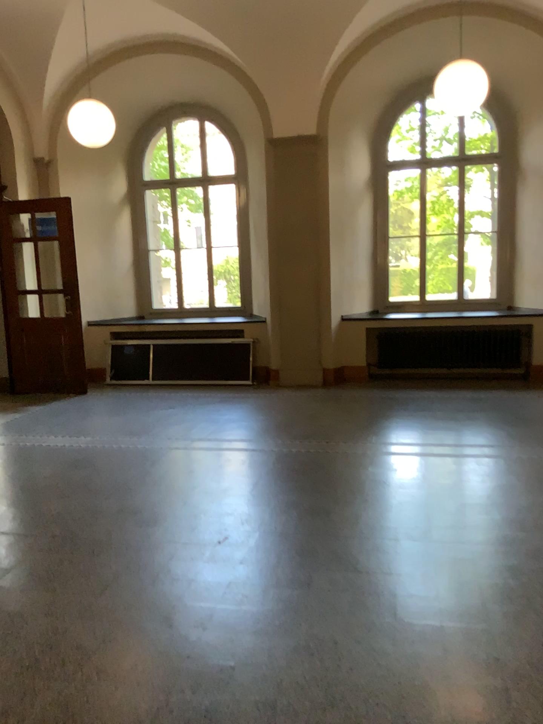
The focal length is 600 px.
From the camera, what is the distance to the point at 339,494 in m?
4.07

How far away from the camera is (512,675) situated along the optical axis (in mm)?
2209

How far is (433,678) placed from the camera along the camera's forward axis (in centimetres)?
220

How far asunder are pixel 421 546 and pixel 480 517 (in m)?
0.57

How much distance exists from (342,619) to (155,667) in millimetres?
808

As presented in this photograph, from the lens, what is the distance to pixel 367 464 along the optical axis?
4.68 meters

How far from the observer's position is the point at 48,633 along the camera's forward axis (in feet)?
8.46

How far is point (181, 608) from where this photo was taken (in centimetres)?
275

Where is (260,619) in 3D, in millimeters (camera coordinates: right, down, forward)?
(-44, 1163, 2627)

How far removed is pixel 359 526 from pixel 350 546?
272mm

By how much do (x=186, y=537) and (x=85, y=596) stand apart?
751mm

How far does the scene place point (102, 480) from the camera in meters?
4.51

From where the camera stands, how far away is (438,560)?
10.2ft

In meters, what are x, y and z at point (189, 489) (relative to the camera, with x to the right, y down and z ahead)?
(-0.58, 0.97, 4.28)

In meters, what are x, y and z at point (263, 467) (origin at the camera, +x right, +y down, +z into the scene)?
(-0.06, 0.89, 4.73)

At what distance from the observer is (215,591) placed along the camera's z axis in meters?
2.88
